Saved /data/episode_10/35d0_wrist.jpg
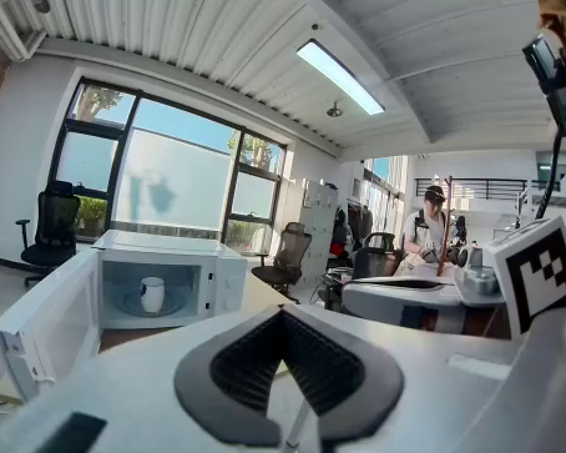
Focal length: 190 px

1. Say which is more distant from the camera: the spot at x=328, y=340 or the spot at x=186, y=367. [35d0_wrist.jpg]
the spot at x=328, y=340
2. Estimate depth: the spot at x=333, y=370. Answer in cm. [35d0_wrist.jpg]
7 cm
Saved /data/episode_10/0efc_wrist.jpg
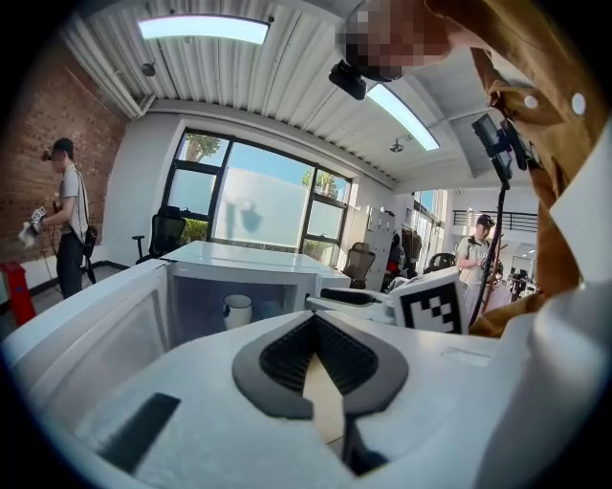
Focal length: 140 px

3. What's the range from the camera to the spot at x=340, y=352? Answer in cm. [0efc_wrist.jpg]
7 cm
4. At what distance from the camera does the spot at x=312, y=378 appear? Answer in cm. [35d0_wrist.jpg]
8 cm
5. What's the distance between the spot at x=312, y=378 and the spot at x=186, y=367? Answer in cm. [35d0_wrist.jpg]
6 cm
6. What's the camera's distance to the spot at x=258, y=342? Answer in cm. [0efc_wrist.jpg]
7 cm
